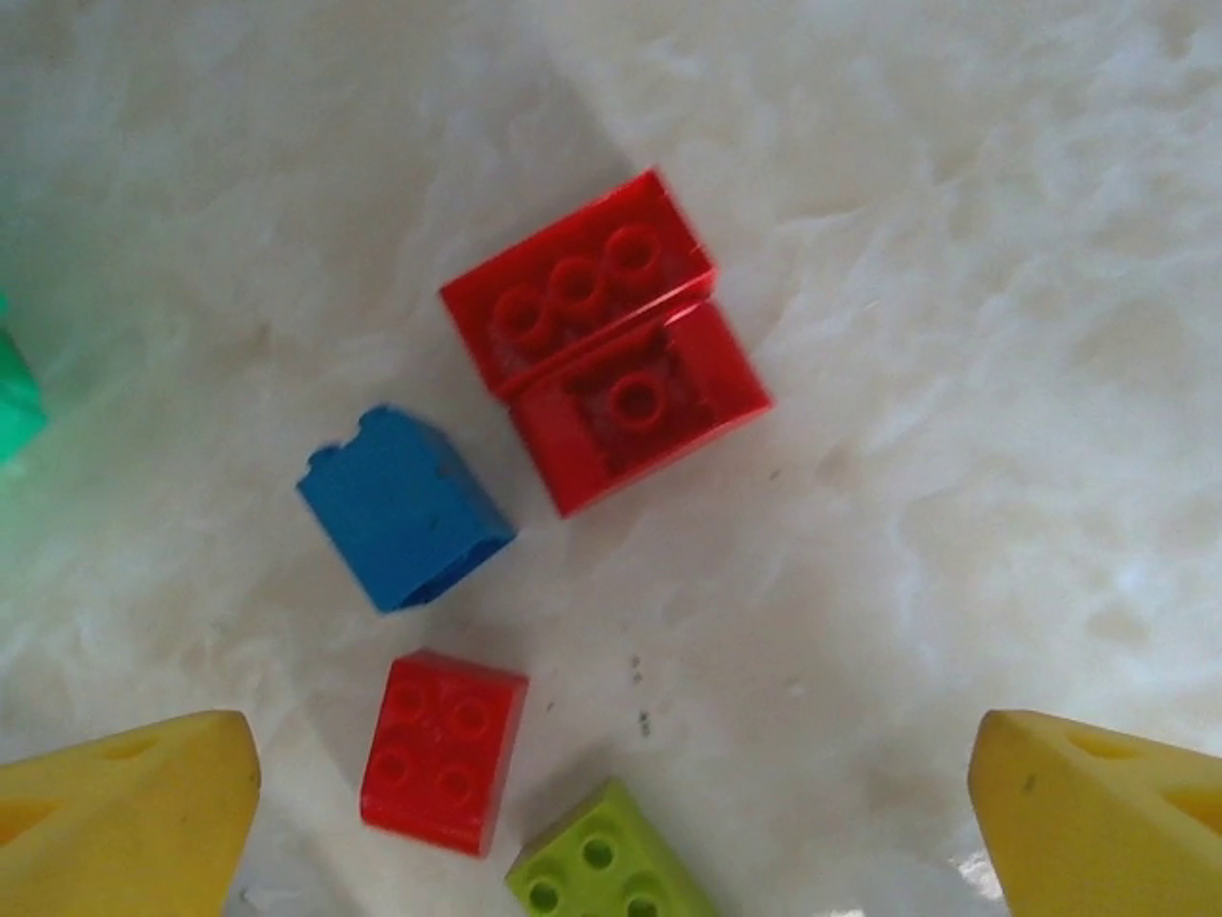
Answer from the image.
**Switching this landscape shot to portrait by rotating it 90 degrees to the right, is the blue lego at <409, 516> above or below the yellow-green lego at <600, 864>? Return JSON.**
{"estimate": "above"}

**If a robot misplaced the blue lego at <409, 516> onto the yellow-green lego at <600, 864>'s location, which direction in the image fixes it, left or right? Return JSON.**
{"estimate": "left"}

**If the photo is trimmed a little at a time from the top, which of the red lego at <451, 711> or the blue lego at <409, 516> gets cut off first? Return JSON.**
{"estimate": "the blue lego"}

